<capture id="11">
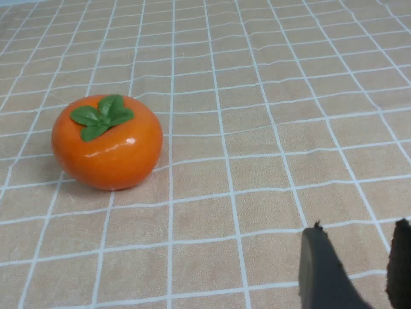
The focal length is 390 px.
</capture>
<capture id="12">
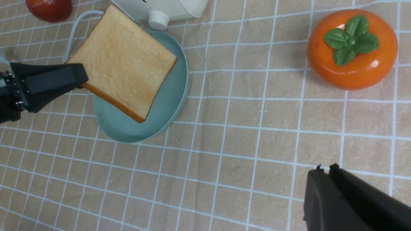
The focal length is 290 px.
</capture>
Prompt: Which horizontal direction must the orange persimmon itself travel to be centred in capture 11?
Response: Right.

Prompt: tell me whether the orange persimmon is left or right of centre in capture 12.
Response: Right.

